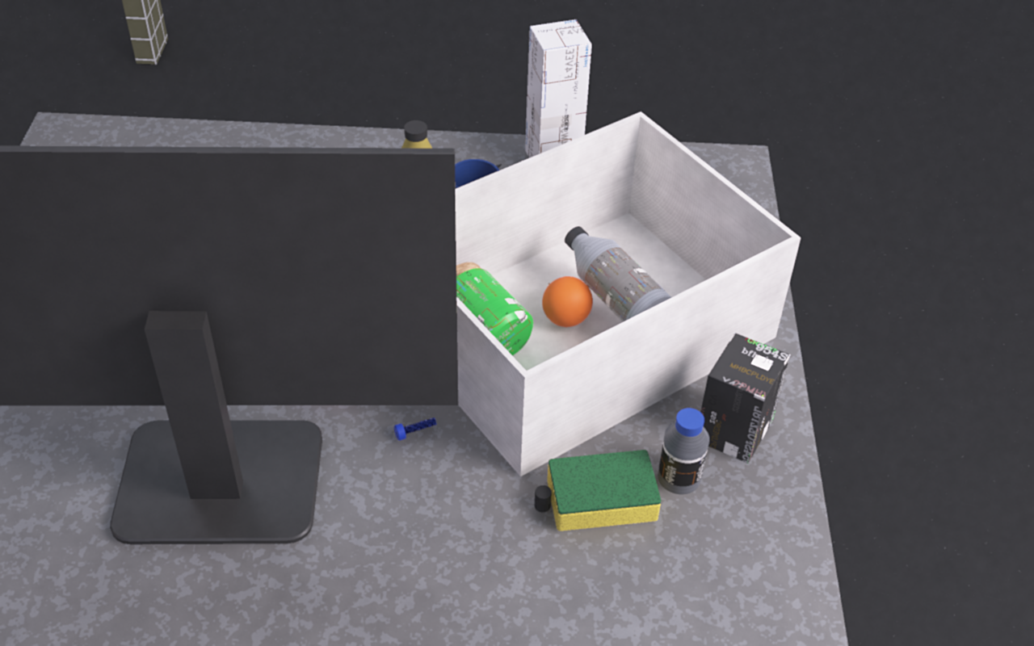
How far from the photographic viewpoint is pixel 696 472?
138.8cm

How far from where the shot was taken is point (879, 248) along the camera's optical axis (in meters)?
2.71

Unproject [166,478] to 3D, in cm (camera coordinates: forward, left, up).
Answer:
(139.6, 39.4, -17.5)

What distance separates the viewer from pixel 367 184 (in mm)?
1098

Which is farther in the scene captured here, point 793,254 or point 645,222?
point 645,222

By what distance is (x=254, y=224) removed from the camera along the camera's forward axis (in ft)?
3.70

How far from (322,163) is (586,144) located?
588mm

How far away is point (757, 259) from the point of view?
1.44 meters

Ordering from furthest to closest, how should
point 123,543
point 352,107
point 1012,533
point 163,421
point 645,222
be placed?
point 352,107 → point 1012,533 → point 645,222 → point 163,421 → point 123,543

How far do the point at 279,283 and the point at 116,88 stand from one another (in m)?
2.10

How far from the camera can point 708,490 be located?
141.5cm

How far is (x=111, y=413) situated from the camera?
1.47m

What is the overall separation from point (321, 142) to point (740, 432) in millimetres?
802

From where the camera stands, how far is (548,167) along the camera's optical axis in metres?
1.58

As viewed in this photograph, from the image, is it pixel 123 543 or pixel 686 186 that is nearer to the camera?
pixel 123 543

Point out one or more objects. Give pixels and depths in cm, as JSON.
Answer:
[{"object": "cap", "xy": [543, 498], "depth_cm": 136.9}, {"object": "box", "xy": [742, 396], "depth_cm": 137.6}]

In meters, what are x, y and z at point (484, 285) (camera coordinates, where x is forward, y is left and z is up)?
(1.529, 0.040, 0.046)

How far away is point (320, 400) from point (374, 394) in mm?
58
